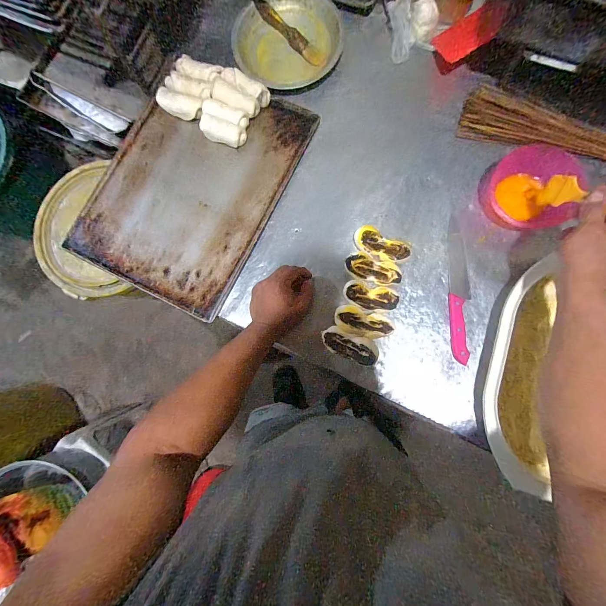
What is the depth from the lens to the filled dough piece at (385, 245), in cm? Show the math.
Edges: (354, 232), (408, 258)
True size across the view ≈ 10.6 cm
Size in pixels = √((408 − 354)² + (258 − 232)²) = 60 px
Focal length ≈ 280 px
Distance from the camera = focal length × true size / size in pixels = 280 × 10.6 / 60 = 49.5 cm
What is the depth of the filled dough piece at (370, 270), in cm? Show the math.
Edges: (345, 261), (402, 275)
True size across the view ≈ 10.5 cm
Size in pixels = √((402 − 345)² + (275 − 261)²) = 59 px
Distance from the camera = focal length × true size / size in pixels = 280 × 10.5 / 59 = 49.8 cm
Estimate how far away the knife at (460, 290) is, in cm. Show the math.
Edges: (457, 220), (456, 361)
True size across the view ≈ 25.0 cm
Size in pixels = √((457 − 456)² + (361 − 220)²) = 141 px
Distance from the camera = focal length × true size / size in pixels = 280 × 25.0 / 141 = 49.6 cm
